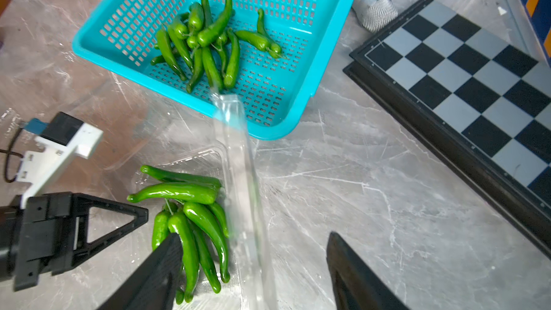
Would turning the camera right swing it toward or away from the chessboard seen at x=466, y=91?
toward
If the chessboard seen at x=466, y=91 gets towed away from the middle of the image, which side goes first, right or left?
right
